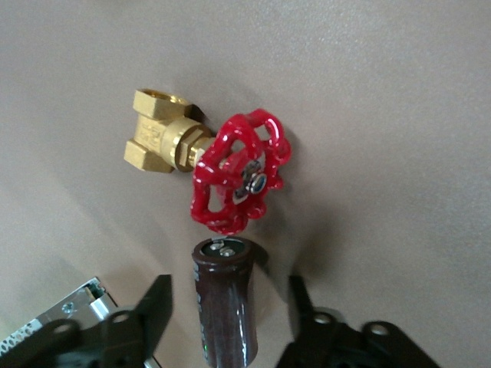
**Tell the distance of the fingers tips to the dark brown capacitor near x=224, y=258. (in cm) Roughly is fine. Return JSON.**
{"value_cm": 4}

